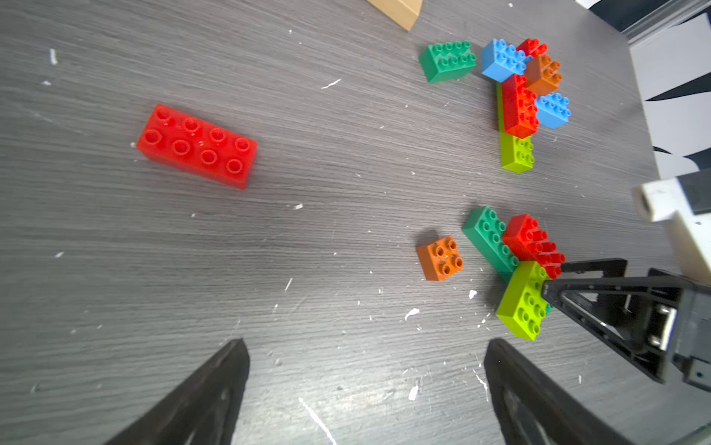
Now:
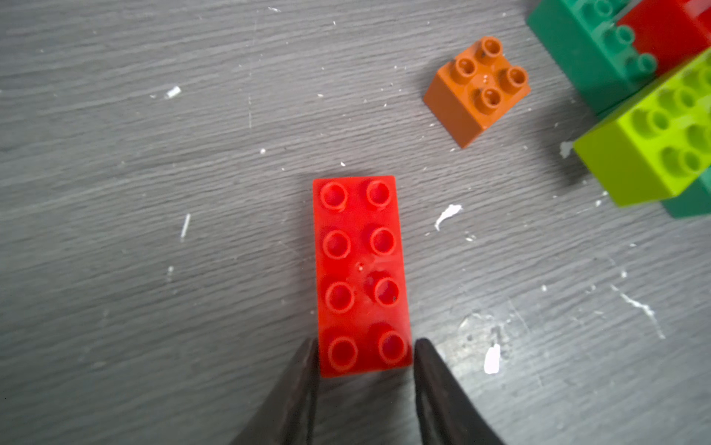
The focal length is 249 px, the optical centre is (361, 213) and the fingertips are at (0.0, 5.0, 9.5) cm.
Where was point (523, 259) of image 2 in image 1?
[439, 346]
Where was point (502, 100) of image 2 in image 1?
[450, 272]
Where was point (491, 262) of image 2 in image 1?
[424, 343]
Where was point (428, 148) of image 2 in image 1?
[411, 275]
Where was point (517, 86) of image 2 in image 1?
[458, 267]
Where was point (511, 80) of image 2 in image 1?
[456, 263]
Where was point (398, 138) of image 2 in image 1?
[399, 266]
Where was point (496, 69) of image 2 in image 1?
[452, 256]
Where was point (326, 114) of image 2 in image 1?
[370, 242]
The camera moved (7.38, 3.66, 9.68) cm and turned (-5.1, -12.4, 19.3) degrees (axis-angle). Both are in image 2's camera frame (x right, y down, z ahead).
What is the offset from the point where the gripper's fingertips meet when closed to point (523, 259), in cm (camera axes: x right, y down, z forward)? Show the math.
Match in image 1: (439, 346)
Lens distortion: small, but non-square pixels can throw off triangulation
Depth by eye ~ 11.4 cm
Right of the camera = (x - centre x) * depth / focal length = (523 - 361) * 11.4 / 249 = 7.4 cm
Down from the camera = (y - centre y) * depth / focal length = (259 - 213) * 11.4 / 249 = 2.1 cm
Offset = (right, down, depth) - fingertips = (7.4, 2.1, 11.4) - (0.0, 5.0, 9.5) = (7.4, -2.9, 1.9) cm
If I closed now, would that point be between the fingertips? no
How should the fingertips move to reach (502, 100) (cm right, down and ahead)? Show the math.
Match in image 1: (450, 272)
Lens distortion: small, but non-square pixels can throw off triangulation
Depth by eye ~ 10.1 cm
Right of the camera ~ 5.7 cm
Down from the camera ~ -4.3 cm
Offset = (right, down, depth) - fingertips = (5.7, -4.3, 10.1) - (0.0, 5.0, 9.5) = (5.7, -9.3, 0.6) cm
If I closed now, would that point be between the fingertips? no
